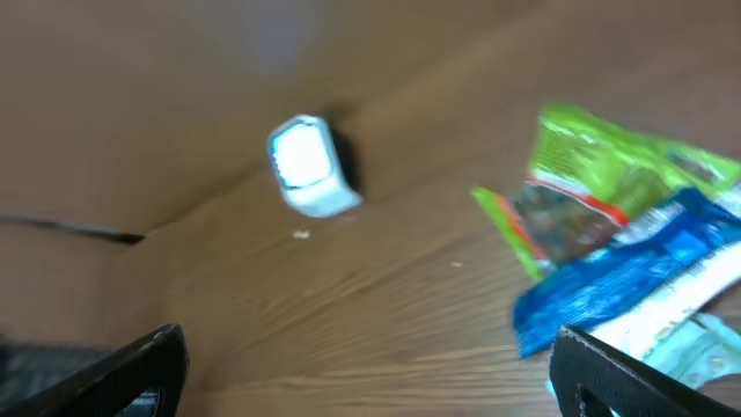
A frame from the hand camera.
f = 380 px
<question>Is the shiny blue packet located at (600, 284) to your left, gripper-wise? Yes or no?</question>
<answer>no</answer>
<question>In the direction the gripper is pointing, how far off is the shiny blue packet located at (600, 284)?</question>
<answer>About 170 mm along the axis.</answer>
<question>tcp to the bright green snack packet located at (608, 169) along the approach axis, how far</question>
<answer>239 mm more.</answer>
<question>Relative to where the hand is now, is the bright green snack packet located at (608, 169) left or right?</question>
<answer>Right for the bright green snack packet located at (608, 169).</answer>
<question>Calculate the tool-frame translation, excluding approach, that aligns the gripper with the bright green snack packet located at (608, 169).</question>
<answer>Aligning the claw with the bright green snack packet located at (608, 169) in the gripper's own frame takes 208 mm to the right and 34 mm down.</answer>
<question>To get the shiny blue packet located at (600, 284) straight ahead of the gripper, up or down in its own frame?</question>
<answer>To aim directly at the shiny blue packet located at (600, 284), the end effector must shift, in its own frame, down.</answer>
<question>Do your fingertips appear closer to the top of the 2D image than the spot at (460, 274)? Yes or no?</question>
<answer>No.</answer>
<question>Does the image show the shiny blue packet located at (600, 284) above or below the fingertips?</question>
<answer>In the image, the shiny blue packet located at (600, 284) is above the fingertips.</answer>
